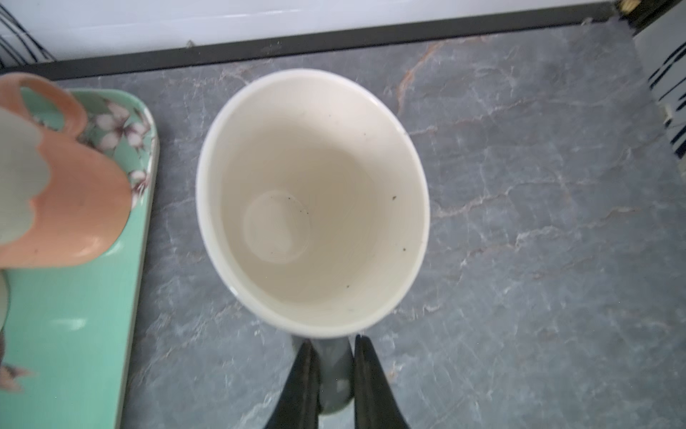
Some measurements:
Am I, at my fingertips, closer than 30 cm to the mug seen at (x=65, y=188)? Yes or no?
Yes
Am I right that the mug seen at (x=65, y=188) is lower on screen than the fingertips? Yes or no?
No
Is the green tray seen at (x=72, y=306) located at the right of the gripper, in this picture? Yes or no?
No
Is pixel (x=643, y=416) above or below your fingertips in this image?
Below
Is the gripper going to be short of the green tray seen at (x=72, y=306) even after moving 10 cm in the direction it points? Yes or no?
No
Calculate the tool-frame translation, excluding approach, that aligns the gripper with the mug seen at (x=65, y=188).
Left: 16.7 cm / up: 3.5 cm
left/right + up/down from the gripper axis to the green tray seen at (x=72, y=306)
Left: 20.5 cm / down: 5.4 cm
